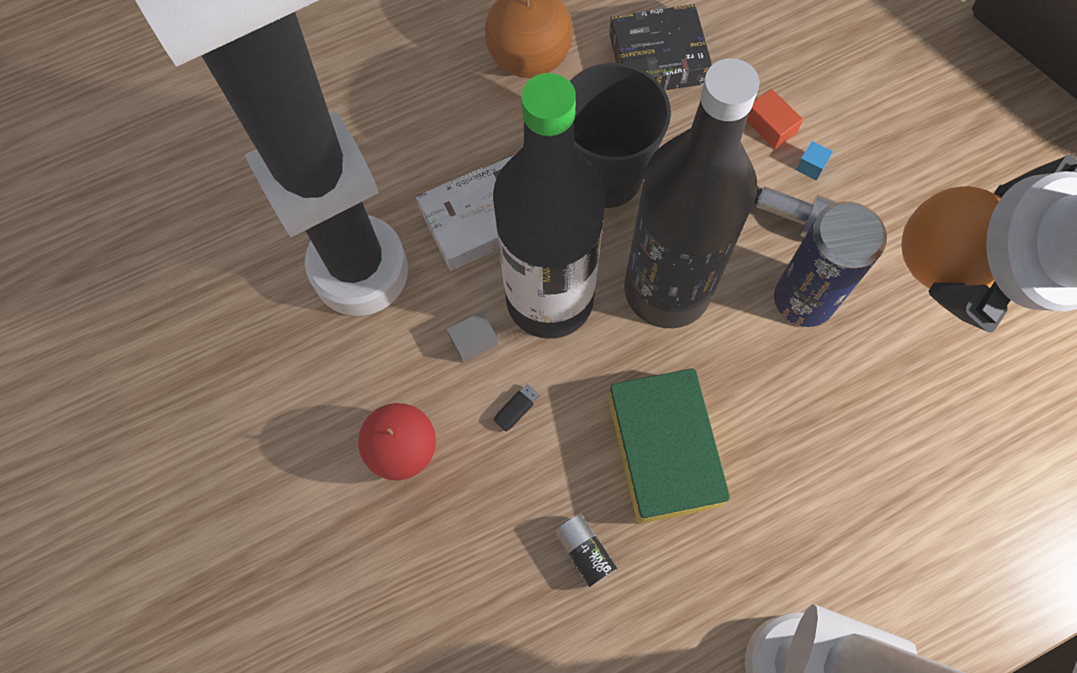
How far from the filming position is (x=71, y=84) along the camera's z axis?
0.875 meters

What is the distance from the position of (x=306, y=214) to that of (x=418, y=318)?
7.41 inches

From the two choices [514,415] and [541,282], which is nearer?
[541,282]

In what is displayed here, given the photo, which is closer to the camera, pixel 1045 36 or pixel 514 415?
pixel 514 415

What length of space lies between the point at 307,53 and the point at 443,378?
35.9 centimetres

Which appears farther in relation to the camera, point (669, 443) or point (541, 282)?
point (669, 443)

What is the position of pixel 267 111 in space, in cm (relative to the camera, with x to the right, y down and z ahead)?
(-13.8, -11.5, 47.1)

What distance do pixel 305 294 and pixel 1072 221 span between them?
57.7 cm

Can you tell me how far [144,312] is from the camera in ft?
2.613

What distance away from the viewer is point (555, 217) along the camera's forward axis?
59.0 centimetres

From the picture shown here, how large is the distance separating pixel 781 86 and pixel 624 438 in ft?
1.250

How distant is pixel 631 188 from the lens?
0.790 meters

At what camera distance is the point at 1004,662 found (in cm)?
69.3

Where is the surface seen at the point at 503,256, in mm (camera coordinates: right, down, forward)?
(-25, -59, 672)

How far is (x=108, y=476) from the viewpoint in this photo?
749mm

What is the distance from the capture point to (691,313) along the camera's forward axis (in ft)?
2.485

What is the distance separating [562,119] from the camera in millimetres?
510
